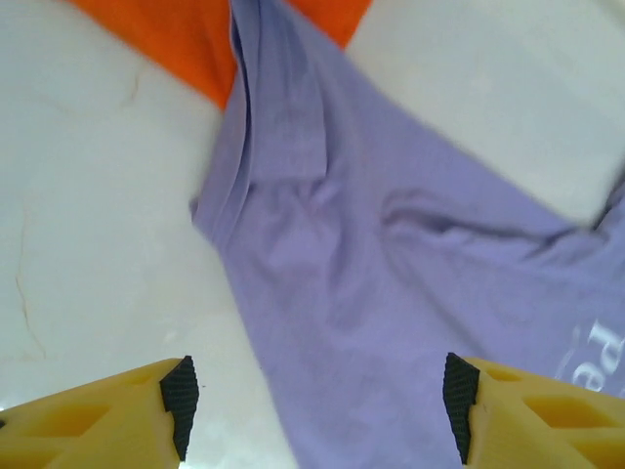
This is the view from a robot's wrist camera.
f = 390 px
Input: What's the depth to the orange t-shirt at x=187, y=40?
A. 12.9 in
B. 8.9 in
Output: B
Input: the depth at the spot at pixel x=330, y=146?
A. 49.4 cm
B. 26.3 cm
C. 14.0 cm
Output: B
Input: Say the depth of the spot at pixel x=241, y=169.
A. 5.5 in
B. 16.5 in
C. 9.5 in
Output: C
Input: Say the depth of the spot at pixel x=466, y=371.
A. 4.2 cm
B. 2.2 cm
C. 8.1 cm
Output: C
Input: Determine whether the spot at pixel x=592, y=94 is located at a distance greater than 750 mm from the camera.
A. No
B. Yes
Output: A
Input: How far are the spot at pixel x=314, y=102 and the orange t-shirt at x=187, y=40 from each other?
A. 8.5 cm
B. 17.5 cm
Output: A
